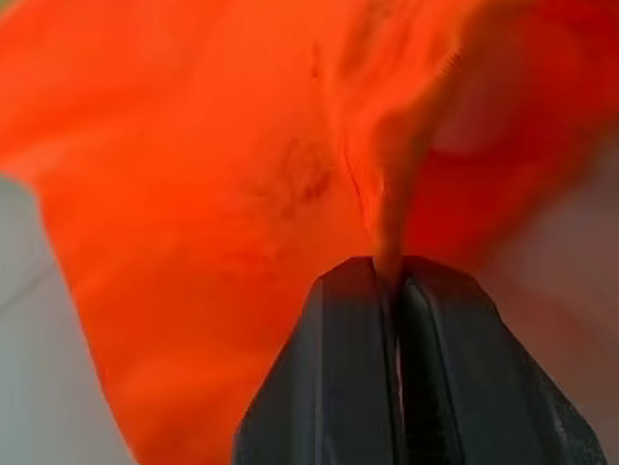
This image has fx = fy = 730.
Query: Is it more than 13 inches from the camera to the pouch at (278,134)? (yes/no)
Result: No.
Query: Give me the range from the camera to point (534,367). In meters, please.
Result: 0.07
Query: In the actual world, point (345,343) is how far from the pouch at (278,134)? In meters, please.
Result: 0.09
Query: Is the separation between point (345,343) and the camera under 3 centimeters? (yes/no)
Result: No.
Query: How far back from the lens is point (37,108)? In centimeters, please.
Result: 24
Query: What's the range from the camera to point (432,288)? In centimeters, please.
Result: 8
